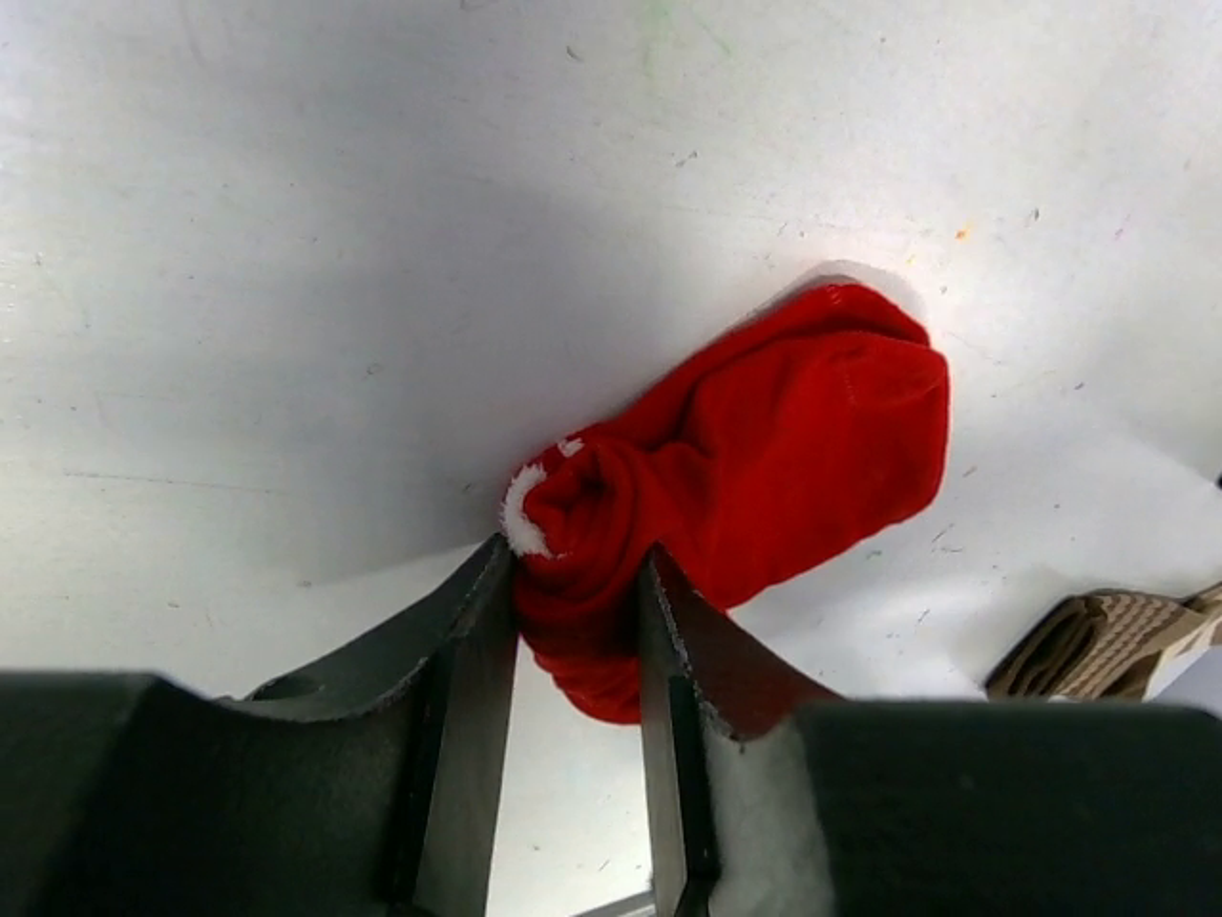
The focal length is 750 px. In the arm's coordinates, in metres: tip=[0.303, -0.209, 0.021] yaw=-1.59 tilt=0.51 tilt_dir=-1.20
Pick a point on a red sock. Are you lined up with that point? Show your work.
Red sock: pixel (802, 440)
Spot straight below the gripper: (578, 552)
Error right in the image ~ 0.053 m
Error up in the image ~ 0.011 m
Image right, in the arm's axes = (cos(yaw), sin(yaw)) = (cos(-1.59), sin(-1.59)) = (-0.019, -1.000)
Image up, in the arm's axes = (-sin(yaw), cos(yaw)) = (1.000, -0.019)
Move = error right * image right + error up * image up = 0.053 * (-0.019, -1.000) + 0.011 * (1.000, -0.019) = (0.010, -0.053) m
Goal = tip + move = (0.303, -0.209) + (0.010, -0.053) = (0.313, -0.262) m
Length of the move = sqrt(0.010**2 + (-0.053)**2) = 0.054 m
Lined up (within 0.02 m)? 0.054 >= 0.02, so no
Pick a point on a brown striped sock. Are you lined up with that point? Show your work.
Brown striped sock: pixel (1098, 640)
Spot straight below the gripper: (578, 552)
Error right in the image ~ 0.261 m
Error up in the image ~ -0.177 m
Image right, in the arm's axes = (cos(yaw), sin(yaw)) = (cos(-1.59), sin(-1.59)) = (-0.019, -1.000)
Image up, in the arm's axes = (-sin(yaw), cos(yaw)) = (1.000, -0.019)
Move = error right * image right + error up * image up = 0.261 * (-0.019, -1.000) + (-0.177) * (1.000, -0.019) = (-0.182, -0.258) m
Goal = tip + move = (0.303, -0.209) + (-0.182, -0.258) = (0.121, -0.467) m
Length of the move = sqrt((-0.182)**2 + (-0.258)**2) = 0.316 m
Lined up (within 0.02 m)? 0.316 >= 0.02, so no
